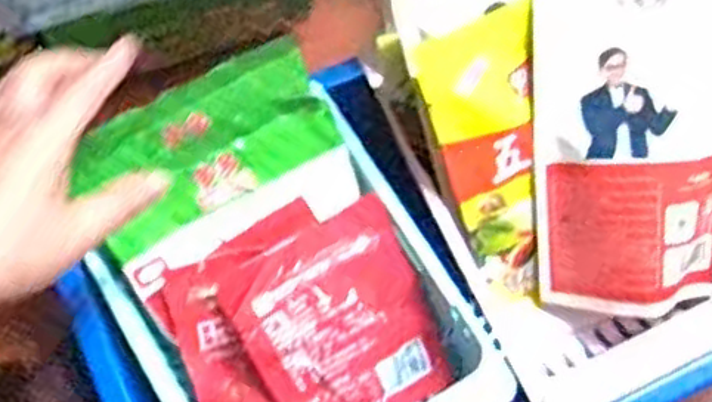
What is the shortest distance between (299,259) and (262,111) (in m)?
0.079

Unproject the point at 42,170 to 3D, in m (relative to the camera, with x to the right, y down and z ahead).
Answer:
(-0.127, -0.012, 0.374)

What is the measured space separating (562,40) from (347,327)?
7.27 inches

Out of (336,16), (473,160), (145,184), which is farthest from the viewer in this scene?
(336,16)

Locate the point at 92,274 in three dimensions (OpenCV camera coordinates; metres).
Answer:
(-0.133, 0.037, 0.464)

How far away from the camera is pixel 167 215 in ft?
1.559

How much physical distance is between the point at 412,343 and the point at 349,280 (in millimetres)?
51

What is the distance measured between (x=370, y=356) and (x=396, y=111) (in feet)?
0.438

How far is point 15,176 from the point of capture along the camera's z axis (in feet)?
1.210

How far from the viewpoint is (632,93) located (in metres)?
0.460

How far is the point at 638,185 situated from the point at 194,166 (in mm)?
232

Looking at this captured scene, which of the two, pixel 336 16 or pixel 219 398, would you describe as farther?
pixel 336 16

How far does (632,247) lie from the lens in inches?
18.64

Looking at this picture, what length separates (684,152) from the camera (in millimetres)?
466

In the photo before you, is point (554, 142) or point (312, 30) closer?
point (554, 142)

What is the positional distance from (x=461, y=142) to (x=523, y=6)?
0.074 metres

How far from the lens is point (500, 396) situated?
1.484ft

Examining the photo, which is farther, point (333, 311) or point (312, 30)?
point (312, 30)

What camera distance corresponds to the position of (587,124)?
46.7 centimetres

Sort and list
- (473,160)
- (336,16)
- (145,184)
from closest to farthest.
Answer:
(145,184)
(473,160)
(336,16)

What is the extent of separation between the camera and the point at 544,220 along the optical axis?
1.610 ft

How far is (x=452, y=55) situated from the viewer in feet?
1.460

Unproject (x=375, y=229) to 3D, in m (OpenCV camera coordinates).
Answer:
(0.011, 0.015, 0.485)
